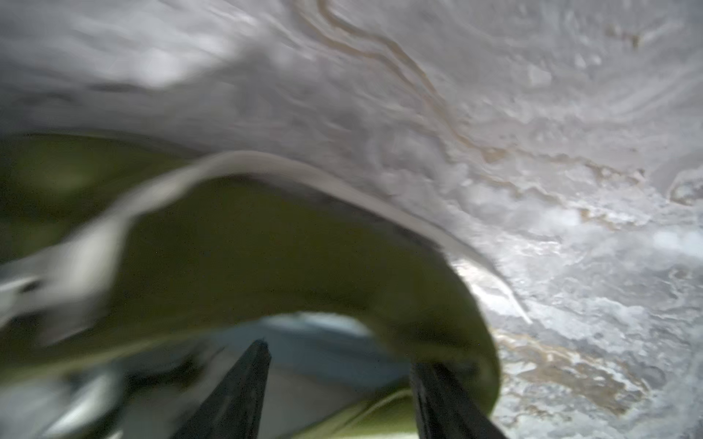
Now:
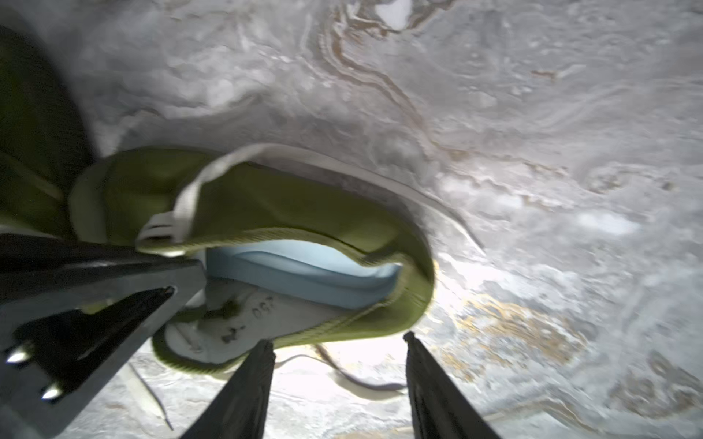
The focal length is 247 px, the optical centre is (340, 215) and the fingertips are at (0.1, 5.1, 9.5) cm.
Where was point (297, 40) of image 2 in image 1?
out of view
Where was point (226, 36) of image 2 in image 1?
out of view
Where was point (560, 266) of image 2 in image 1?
[624, 299]
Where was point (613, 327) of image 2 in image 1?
[686, 372]
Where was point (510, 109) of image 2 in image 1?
[571, 88]
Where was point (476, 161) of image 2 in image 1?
[518, 162]
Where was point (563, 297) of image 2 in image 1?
[624, 338]
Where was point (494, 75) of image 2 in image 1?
[551, 39]
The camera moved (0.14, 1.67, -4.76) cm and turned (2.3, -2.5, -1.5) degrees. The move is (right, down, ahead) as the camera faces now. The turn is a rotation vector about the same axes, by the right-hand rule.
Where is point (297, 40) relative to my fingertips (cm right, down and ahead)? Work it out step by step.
In image 1: out of view, so can't triangulate
Depth ≈ 16.5 cm
Right of the camera ≈ -2.9 cm
Down from the camera ≈ -10.9 cm
From the fingertips = (right, down, depth) - fingertips = (-2.9, -10.9, 16.5) - (0.1, 5.1, 9.5) = (-3.0, -16.0, 7.0) cm
Is that point where the fingertips would close? no
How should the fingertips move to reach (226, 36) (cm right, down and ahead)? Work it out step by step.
In image 1: out of view, so can't triangulate
Depth ≈ 17.2 cm
Right of the camera ≈ -8.0 cm
Down from the camera ≈ -11.6 cm
From the fingertips = (right, down, depth) - fingertips = (-8.0, -11.6, 17.2) - (0.1, 5.1, 9.5) = (-8.1, -16.7, 7.7) cm
Is that point where the fingertips would close? no
